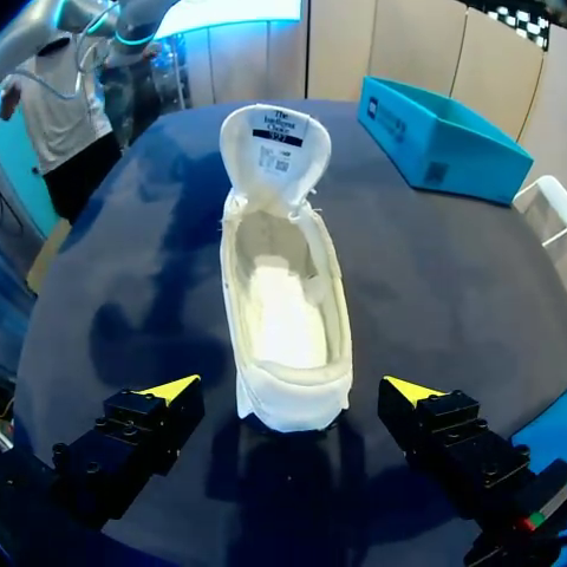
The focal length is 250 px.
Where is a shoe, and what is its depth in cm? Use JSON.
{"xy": [287, 313], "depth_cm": 22.1}
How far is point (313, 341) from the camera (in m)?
0.207
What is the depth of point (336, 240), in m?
0.299
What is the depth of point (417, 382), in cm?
20.6
